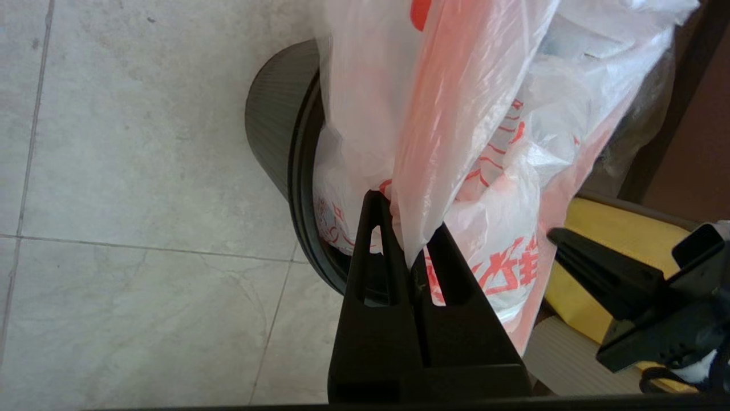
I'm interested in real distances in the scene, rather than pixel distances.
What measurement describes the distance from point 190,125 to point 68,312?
25.6 cm

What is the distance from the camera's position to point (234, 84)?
1.416 feet

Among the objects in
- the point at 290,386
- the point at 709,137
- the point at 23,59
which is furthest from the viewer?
the point at 709,137

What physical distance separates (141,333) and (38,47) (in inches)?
13.12

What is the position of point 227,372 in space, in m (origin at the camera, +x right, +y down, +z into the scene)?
(-0.206, 0.243, 0.561)

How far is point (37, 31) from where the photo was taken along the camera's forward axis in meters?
0.340

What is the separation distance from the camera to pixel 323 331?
632 millimetres

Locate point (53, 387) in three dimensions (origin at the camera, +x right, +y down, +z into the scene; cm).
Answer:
(-37.2, 21.1, 44.6)

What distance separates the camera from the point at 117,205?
413 millimetres

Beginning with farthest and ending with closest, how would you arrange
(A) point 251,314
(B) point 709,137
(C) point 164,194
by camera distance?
(B) point 709,137 > (A) point 251,314 > (C) point 164,194

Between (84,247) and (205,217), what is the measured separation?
0.128 metres

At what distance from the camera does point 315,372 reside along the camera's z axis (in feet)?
2.160

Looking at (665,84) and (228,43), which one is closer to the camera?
(228,43)

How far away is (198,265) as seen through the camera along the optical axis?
48.1cm

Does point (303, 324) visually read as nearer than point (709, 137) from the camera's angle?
Yes

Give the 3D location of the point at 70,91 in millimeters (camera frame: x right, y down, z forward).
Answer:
(-288, -117, 364)

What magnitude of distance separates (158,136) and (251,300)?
254 mm

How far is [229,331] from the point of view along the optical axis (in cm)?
53.7

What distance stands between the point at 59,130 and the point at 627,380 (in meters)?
0.868

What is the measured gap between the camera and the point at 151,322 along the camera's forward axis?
0.476 metres

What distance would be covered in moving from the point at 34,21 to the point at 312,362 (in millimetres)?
570

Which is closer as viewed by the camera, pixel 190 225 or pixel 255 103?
pixel 255 103

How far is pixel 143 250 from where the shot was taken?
0.441 meters
